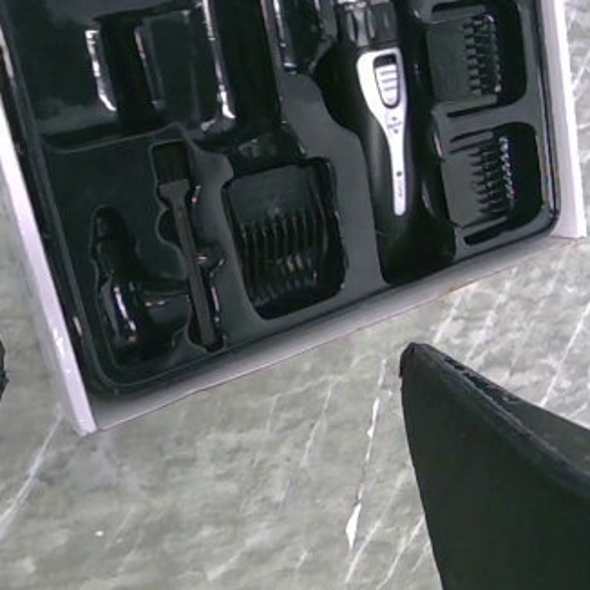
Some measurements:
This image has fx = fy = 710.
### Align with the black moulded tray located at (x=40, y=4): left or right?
Left

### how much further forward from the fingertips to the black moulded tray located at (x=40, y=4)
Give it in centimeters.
18.1 centimeters

